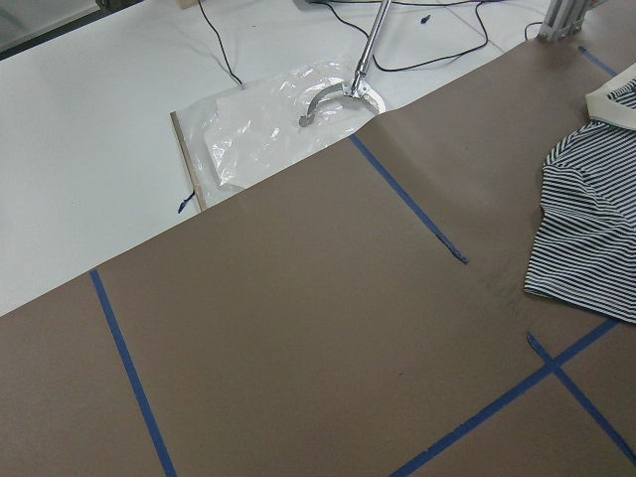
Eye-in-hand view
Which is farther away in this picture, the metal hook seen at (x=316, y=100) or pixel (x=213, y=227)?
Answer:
The metal hook seen at (x=316, y=100)
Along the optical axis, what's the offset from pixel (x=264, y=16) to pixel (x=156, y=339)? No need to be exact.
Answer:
-45 centimeters
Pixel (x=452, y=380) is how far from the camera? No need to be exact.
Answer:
50 centimeters
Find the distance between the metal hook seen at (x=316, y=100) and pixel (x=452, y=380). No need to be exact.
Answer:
55 centimeters
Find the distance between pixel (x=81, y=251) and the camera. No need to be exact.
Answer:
74 centimeters
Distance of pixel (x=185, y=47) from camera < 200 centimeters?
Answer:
Yes
